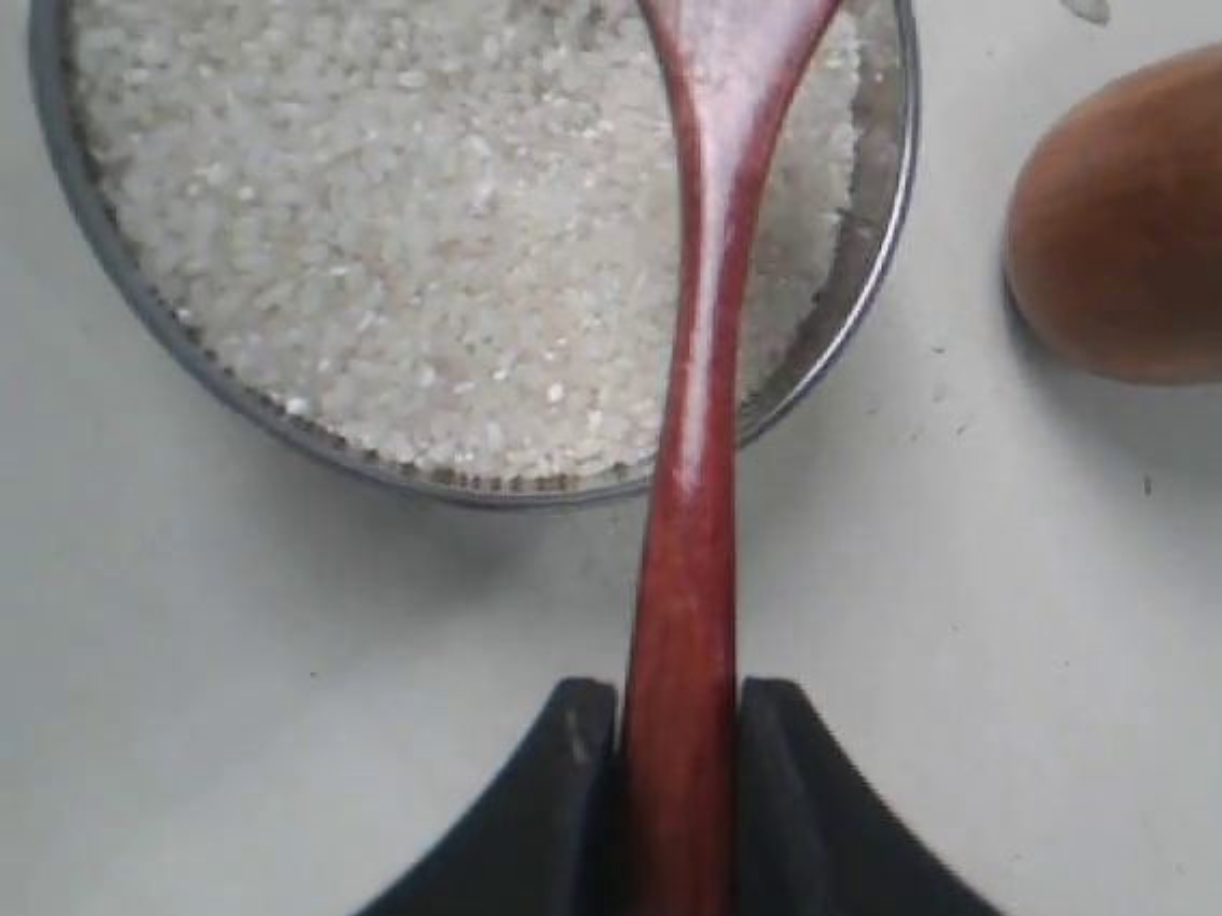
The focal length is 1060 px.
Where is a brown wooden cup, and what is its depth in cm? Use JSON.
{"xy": [1147, 270], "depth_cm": 22.2}
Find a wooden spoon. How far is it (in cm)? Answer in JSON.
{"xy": [736, 54], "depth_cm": 12.1}
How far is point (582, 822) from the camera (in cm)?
8.5
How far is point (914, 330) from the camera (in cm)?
27.0
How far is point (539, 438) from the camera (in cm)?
17.8
